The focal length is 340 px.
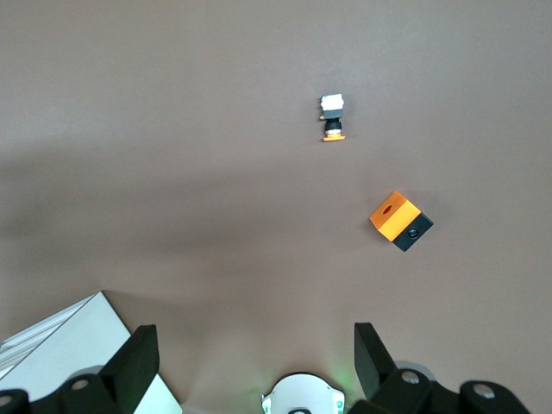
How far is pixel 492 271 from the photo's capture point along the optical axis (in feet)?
2.17

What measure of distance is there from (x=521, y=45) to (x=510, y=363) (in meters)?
0.64

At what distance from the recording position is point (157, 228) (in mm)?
677

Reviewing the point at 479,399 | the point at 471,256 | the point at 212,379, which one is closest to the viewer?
the point at 479,399

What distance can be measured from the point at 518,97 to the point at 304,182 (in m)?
0.40

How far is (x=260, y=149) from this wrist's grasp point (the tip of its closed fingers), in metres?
0.49

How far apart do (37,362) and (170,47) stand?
1.843ft

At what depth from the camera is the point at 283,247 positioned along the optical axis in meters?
0.67

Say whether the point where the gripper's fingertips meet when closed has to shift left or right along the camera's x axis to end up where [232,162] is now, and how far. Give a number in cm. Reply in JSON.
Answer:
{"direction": "left", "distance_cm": 7.5}

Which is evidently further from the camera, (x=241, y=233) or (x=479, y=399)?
(x=241, y=233)

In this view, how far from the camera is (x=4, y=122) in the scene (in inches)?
24.97

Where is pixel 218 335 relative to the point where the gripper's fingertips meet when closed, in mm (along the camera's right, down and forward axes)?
(-121, 223, 574)

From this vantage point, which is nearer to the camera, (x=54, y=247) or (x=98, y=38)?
(x=98, y=38)

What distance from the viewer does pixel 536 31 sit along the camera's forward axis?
0.54 meters

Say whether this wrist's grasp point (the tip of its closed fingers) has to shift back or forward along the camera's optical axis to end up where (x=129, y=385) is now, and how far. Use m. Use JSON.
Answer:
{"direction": "back", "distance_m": 0.042}

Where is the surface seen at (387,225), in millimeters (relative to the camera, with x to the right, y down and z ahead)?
(187, 29, 569)

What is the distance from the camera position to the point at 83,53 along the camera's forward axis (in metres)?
0.59

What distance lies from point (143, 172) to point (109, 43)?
0.23 meters

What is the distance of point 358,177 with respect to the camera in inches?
24.59

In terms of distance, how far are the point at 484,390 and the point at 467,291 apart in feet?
2.22

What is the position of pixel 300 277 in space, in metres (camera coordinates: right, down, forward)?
(0.046, 0.142, 0.688)

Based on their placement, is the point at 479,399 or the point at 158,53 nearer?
the point at 479,399

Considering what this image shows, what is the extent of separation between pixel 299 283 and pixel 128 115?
46.6 centimetres

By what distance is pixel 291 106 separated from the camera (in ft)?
1.96

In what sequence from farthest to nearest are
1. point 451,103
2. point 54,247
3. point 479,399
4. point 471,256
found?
point 54,247
point 471,256
point 451,103
point 479,399

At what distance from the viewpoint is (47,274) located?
28.33 inches

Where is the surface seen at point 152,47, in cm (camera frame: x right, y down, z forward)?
(-22.1, -28.3, 58.3)
